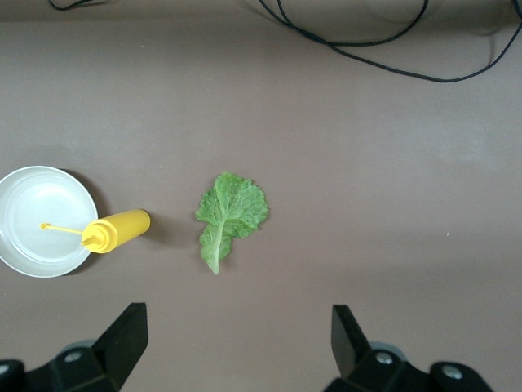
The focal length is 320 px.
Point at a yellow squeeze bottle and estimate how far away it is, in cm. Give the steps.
Pixel: (103, 234)
Opposite edges: (108, 216), (122, 243)
Apparent span = √((122 − 108)² + (243 − 216)²) = 30 px
Real span ≈ 4.3 cm
Depth = focal length × real span ÷ apparent span = 320 × 4.3 ÷ 30 = 45.9 cm
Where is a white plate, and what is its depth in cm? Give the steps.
Pixel: (38, 195)
Opposite edges: (48, 167), (48, 277)
Apparent span = 277 − 167 = 110 px
Real span ≈ 19.5 cm
Depth = focal length × real span ÷ apparent span = 320 × 19.5 ÷ 110 = 56.7 cm
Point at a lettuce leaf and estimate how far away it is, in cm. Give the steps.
Pixel: (234, 207)
Opposite edges: (200, 243), (254, 184)
Apparent span = √((254 − 200)² + (243 − 184)²) = 80 px
Real span ≈ 14.2 cm
Depth = focal length × real span ÷ apparent span = 320 × 14.2 ÷ 80 = 56.8 cm
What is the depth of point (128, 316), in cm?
13.3
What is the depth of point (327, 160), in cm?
56.6
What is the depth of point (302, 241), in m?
0.575
